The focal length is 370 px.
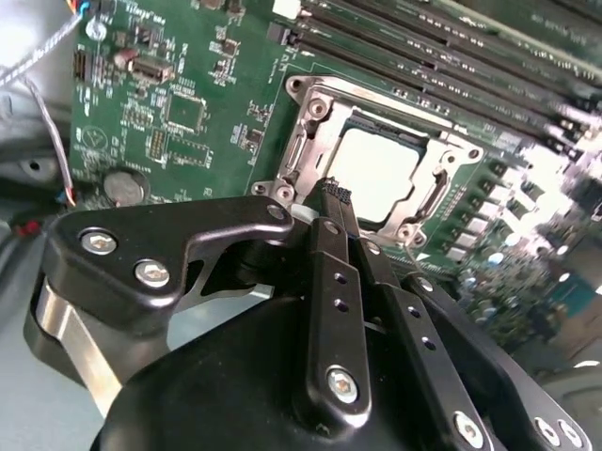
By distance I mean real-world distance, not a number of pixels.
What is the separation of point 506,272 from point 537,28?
135 millimetres

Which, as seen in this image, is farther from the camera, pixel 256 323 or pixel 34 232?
pixel 34 232

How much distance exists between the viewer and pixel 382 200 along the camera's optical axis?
7.49 inches

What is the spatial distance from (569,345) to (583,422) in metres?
0.050

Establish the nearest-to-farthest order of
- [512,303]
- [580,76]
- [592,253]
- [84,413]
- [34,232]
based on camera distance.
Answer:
[84,413], [580,76], [34,232], [592,253], [512,303]

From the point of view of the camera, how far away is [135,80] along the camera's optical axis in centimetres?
16.8

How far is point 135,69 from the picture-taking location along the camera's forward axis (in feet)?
0.503

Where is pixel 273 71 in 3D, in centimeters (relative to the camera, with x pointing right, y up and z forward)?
(-1.2, 6.7, 16.6)

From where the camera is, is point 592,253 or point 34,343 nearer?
point 34,343

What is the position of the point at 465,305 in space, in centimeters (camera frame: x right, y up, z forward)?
(9.9, -5.0, 22.3)

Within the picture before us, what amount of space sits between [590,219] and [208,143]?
0.212 m

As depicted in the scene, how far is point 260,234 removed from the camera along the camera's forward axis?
0.107 meters

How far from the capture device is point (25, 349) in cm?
15.2

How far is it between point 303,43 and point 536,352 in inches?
9.48

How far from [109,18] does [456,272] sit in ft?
0.729

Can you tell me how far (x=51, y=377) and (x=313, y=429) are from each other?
0.135 meters

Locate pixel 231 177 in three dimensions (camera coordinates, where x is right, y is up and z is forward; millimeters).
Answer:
(-35, 24, 193)

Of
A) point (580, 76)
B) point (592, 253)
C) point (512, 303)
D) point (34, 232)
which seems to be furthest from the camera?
point (512, 303)

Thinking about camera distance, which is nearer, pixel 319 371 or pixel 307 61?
pixel 319 371

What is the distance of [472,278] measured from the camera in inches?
8.62

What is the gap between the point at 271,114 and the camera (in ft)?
0.577

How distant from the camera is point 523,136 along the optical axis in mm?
179

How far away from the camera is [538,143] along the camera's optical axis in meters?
0.180
